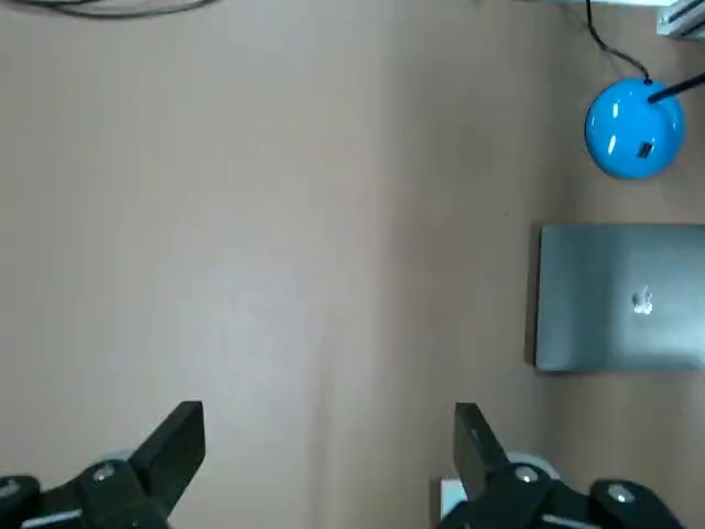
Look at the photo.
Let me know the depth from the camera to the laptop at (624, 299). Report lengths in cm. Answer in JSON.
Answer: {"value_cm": 61.6}
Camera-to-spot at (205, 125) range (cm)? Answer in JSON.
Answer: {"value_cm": 58.9}
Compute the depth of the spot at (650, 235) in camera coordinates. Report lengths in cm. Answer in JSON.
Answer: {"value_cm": 61.1}
